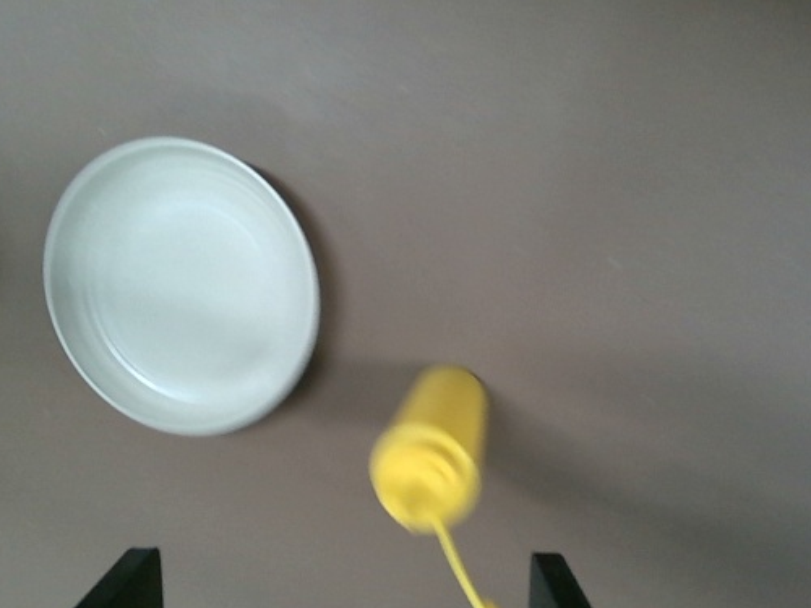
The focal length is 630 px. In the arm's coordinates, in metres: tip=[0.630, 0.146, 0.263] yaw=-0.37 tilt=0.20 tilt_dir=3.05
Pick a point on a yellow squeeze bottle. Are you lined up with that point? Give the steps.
Yellow squeeze bottle: pixel (427, 458)
Where the gripper would land: (431, 399)
Error right in the image ≈ 0.005 m
Error up in the image ≈ -0.013 m
Image right, in the arm's axes = (cos(yaw), sin(yaw)) = (cos(-0.37), sin(-0.37)) = (0.932, -0.362)
Image up, in the arm's axes = (-sin(yaw), cos(yaw)) = (0.362, 0.932)
Move = error right * image right + error up * image up = 0.005 * (0.932, -0.362) + (-0.013) * (0.362, 0.932) = (0.000, -0.014) m
New position = tip + move = (0.630, 0.146) + (0.000, -0.014) = (0.630, 0.132) m
Distance to move = sqrt(0.000^2 + (-0.014)^2) = 0.014 m
Lined up (within 0.02 m)? 0.014 < 0.02, so yes
